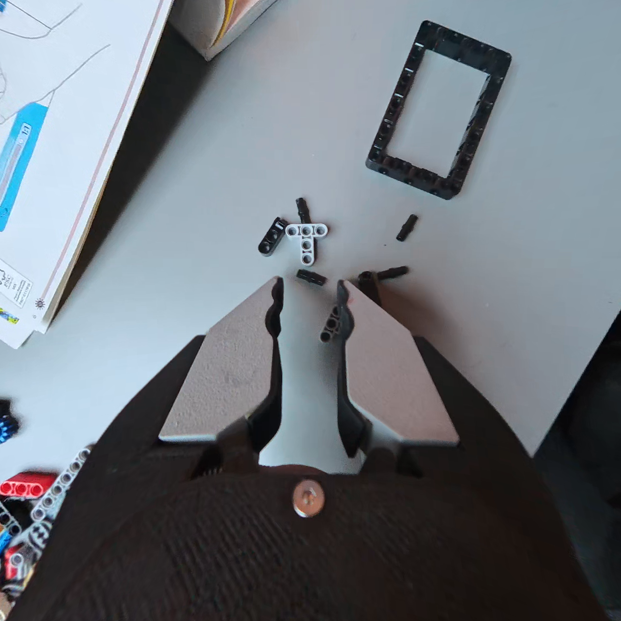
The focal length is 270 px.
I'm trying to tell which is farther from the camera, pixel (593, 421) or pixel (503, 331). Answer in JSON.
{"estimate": "pixel (593, 421)"}
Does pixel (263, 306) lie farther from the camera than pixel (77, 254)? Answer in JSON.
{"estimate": false}
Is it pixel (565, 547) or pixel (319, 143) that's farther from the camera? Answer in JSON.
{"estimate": "pixel (319, 143)"}
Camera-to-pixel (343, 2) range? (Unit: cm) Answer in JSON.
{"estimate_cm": 16.0}
